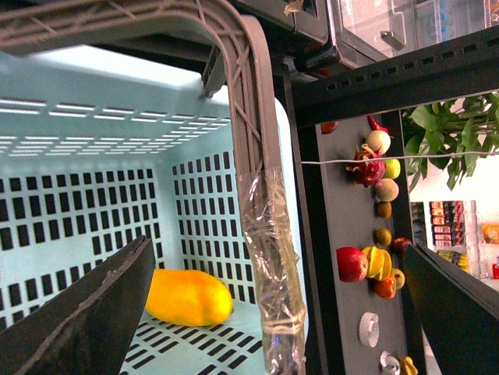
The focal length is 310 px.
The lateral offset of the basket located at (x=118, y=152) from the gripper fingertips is 6.4 inches left.
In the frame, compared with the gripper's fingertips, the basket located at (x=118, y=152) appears higher.
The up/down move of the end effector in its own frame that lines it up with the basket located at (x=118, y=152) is 3.0 inches down.
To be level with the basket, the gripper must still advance 10.2 inches.
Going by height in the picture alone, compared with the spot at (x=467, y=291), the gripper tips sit higher.
